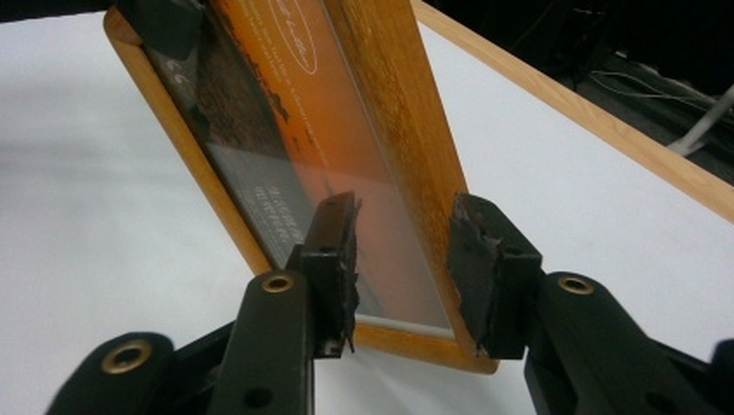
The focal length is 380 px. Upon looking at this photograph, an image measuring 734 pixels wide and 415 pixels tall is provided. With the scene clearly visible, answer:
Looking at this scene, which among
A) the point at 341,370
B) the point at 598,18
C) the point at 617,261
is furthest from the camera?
the point at 598,18

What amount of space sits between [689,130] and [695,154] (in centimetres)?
11.0

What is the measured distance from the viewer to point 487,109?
0.39m

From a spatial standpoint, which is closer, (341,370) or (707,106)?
(341,370)

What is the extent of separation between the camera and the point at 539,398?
0.219 feet

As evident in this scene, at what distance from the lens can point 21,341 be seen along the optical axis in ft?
0.64

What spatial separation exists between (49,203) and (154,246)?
0.284 ft

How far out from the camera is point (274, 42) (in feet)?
0.30

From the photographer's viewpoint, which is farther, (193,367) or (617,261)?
(617,261)

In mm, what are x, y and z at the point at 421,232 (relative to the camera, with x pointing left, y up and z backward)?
(-14, -7, -99)

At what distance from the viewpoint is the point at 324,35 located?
0.08 metres

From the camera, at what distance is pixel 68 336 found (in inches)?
7.84

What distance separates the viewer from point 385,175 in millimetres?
95

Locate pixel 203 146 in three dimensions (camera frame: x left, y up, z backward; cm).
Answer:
(7.1, 2.6, -16.3)

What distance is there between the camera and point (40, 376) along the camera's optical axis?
7.31 inches

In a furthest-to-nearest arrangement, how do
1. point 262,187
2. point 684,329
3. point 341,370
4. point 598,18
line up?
1. point 598,18
2. point 684,329
3. point 341,370
4. point 262,187

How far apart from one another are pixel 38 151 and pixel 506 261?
35.5cm

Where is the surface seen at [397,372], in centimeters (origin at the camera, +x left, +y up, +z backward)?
(-1.7, -9.0, -20.4)

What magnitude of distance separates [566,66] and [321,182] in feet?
6.07

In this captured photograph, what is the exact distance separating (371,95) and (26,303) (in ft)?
0.79

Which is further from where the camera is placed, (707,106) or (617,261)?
(707,106)

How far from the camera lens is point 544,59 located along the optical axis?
1517 mm

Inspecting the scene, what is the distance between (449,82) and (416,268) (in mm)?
348
